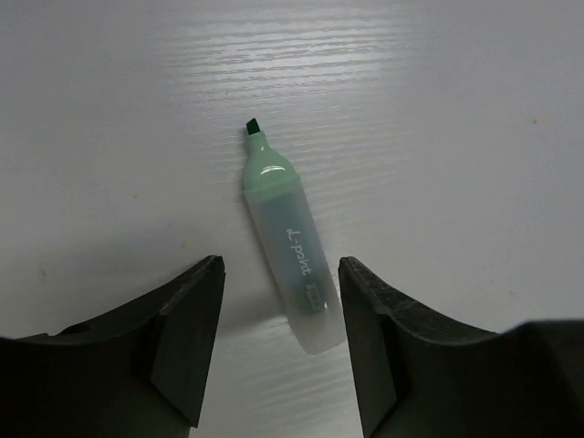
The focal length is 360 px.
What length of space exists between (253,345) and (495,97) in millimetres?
165

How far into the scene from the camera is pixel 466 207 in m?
0.178

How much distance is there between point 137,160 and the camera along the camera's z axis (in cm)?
13.7

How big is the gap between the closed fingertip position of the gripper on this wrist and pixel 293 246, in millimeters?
9

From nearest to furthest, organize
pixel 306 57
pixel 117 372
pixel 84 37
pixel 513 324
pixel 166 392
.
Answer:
pixel 117 372 < pixel 166 392 < pixel 84 37 < pixel 306 57 < pixel 513 324

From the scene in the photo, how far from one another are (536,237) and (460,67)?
100 mm

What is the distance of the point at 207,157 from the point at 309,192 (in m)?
0.046

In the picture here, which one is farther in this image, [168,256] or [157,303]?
[168,256]

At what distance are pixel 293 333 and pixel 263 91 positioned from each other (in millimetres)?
107

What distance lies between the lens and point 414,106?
162 millimetres

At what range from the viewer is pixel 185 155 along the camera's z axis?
0.464 ft

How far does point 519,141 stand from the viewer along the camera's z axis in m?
0.180

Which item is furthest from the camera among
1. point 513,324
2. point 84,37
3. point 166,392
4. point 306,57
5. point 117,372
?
point 513,324

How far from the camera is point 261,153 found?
143mm

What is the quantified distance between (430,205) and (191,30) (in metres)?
0.129

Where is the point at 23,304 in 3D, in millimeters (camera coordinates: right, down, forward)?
(-104, 31, 135)

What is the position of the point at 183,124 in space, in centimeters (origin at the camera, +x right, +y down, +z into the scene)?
(-4.3, -3.9, 13.9)

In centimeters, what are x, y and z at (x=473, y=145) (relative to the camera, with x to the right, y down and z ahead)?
(8.7, -3.8, 17.3)

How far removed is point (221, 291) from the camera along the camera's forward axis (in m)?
0.141

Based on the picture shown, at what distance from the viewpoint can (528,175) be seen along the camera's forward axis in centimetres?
18.4

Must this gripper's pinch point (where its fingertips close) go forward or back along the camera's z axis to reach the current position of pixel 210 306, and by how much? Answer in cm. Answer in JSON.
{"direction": "back", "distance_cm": 2.6}

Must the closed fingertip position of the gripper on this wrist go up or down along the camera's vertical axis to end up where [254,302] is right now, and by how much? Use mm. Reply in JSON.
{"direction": "down", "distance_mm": 18}

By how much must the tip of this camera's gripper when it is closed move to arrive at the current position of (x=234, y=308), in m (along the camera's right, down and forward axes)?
(-0.020, 0.021, 0.007)

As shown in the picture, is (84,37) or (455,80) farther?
(455,80)

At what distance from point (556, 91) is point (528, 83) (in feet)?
0.059

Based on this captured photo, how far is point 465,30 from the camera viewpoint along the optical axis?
16.3 cm

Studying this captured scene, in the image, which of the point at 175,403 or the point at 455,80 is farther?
the point at 455,80
